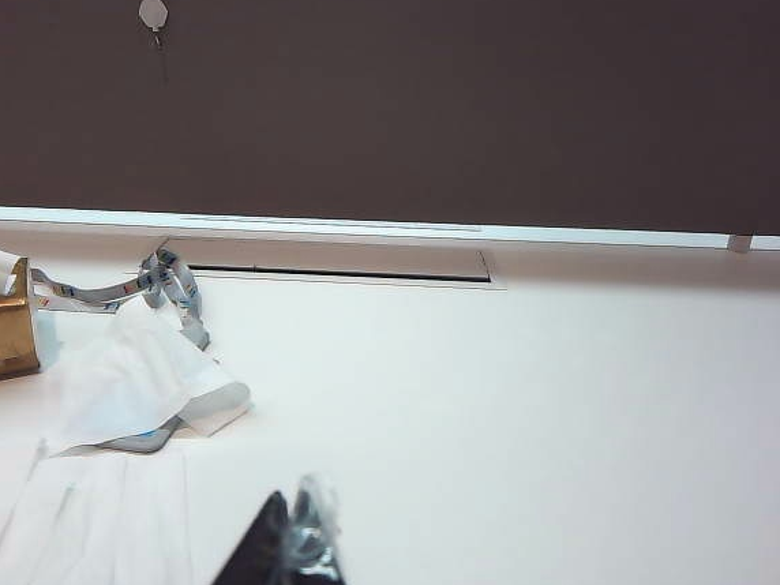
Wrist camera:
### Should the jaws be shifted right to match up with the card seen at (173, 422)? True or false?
False

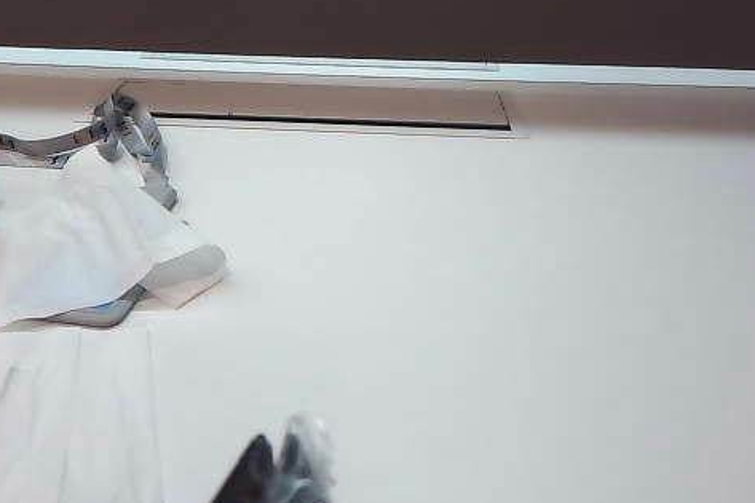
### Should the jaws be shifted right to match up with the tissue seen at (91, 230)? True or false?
False

